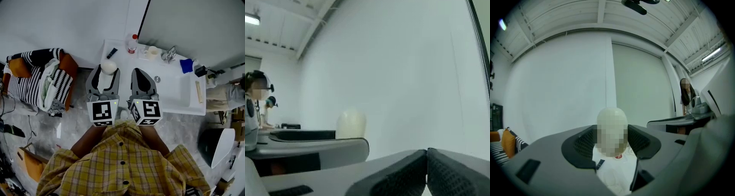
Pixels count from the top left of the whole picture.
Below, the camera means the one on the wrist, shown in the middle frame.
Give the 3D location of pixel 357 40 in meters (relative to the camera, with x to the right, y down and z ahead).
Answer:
(-0.117, -0.508, 1.175)

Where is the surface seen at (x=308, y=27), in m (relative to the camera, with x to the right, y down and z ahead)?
(-1.247, -1.310, 2.527)

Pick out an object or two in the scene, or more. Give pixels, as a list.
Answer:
- soap [350,124]

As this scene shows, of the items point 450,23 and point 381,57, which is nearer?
point 450,23

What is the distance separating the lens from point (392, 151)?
722 mm

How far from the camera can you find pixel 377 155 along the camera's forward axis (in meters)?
0.842

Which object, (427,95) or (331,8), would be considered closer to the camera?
(427,95)

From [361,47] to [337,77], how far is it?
0.477m

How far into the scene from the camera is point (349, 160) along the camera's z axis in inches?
4.77

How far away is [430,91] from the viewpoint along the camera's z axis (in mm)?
530

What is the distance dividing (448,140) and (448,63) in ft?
1.101

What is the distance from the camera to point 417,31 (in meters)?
0.616

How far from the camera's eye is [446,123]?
18.18 inches

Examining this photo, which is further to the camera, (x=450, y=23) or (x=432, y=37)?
(x=432, y=37)

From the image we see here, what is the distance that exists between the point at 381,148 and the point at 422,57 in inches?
23.45

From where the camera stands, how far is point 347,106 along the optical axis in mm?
1188

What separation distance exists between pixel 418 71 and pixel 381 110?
1.116 feet

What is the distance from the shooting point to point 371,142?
2.901ft
